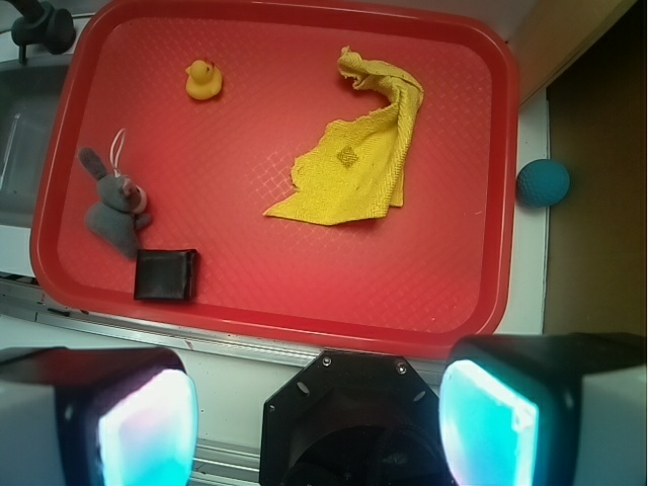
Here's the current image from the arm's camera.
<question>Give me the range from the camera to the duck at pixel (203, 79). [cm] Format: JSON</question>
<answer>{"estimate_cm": 30}</answer>
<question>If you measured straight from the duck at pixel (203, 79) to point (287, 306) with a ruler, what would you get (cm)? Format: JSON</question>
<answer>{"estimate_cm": 22}</answer>
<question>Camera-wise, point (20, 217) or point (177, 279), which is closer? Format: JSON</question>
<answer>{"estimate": "point (177, 279)"}</answer>
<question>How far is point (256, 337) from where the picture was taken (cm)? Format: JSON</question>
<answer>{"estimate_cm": 28}</answer>
